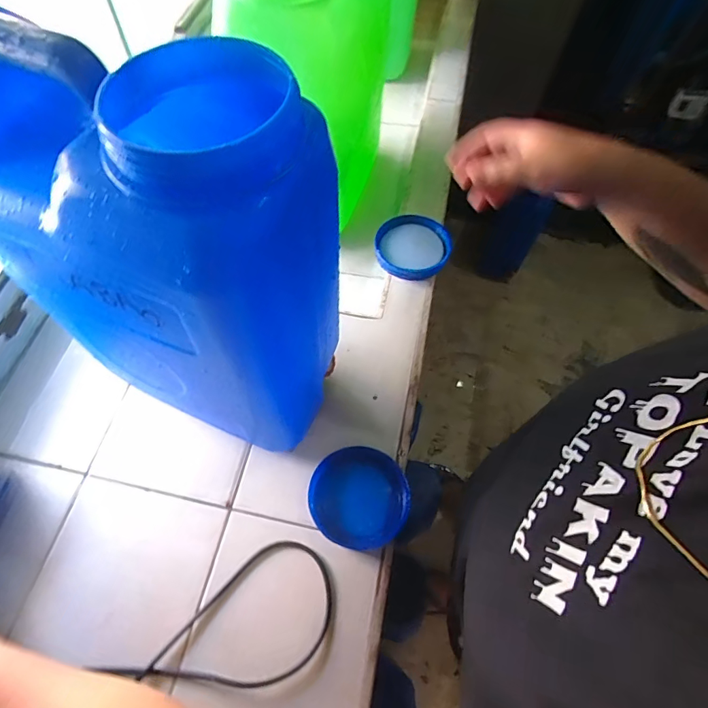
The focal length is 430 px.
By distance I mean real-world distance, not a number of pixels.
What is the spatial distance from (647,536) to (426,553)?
1110mm

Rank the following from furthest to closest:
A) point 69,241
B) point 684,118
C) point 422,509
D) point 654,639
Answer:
point 684,118, point 422,509, point 69,241, point 654,639

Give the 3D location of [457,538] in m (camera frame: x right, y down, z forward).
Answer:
(0.303, 0.547, 1.252)

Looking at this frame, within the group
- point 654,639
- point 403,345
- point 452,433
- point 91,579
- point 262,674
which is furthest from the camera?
point 452,433

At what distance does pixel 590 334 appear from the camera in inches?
65.87

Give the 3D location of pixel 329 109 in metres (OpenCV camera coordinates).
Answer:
(-0.036, -0.342, 0.627)

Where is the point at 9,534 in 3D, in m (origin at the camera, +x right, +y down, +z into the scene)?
(-0.421, 0.221, 0.491)

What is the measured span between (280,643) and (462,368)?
118.3 cm

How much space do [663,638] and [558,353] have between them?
5.112ft

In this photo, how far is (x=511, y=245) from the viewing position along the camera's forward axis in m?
1.76

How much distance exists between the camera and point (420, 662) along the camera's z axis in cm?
105.8

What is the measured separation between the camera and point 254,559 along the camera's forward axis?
1.611ft

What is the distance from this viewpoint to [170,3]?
47.23 inches

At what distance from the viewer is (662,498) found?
0.21 m

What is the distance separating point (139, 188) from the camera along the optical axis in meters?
0.23

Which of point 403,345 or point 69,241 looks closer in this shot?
point 69,241

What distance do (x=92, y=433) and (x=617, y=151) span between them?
651 mm

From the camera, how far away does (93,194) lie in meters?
0.25

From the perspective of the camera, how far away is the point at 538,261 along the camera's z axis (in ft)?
5.75

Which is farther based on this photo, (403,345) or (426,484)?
(426,484)

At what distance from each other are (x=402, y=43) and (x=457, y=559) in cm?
129.0

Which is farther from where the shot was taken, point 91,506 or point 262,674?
point 91,506

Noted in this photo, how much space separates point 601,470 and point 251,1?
560 mm
